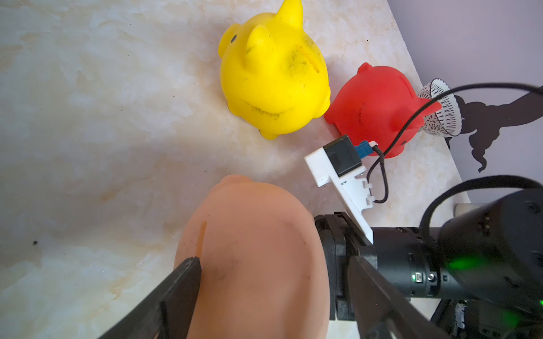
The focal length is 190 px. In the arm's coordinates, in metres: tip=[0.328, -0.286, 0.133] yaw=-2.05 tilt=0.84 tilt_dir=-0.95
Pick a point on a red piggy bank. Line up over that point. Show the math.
Red piggy bank: pixel (376, 102)
Spot straight below the gripper: (221, 241)
Gap right in the image ≈ 0.159 m
Gap up in the image ≈ 0.148 m
Image right, in the arm's axes = (cos(yaw), sin(yaw)) = (cos(-2.05), sin(-2.05)) = (-0.461, -0.887)
Image up, in the arm's axes = (-sin(yaw), cos(yaw)) = (0.887, -0.461)
Move = gap right × image right + gap up × image up = 0.159 × (-0.461, -0.887) + 0.148 × (0.887, -0.461) = (0.058, -0.209) m
New position = tip + move = (0.328, -0.286) + (0.058, -0.209) = (0.386, -0.495) m
Distance to move = √(0.058² + (-0.209)²) = 0.217 m
Lined up already (within 0.02 m)? 0.217 ≥ 0.02, so no
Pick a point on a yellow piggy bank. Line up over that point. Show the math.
Yellow piggy bank: pixel (274, 73)
Spot straight below the gripper: (221, 241)
Gap right in the image ≈ 0.015 m
Gap up in the image ≈ 0.133 m
Image right, in the arm's axes = (cos(yaw), sin(yaw)) = (cos(-2.05), sin(-2.05)) = (-0.461, -0.887)
Image up, in the arm's axes = (-sin(yaw), cos(yaw)) = (0.887, -0.461)
Move = gap right × image right + gap up × image up = 0.015 × (-0.461, -0.887) + 0.133 × (0.887, -0.461) = (0.111, -0.075) m
New position = tip + move = (0.328, -0.286) + (0.111, -0.075) = (0.439, -0.361) m
Distance to move = √(0.111² + (-0.075)²) = 0.134 m
Lined up already (within 0.02 m)? 0.134 ≥ 0.02, so no
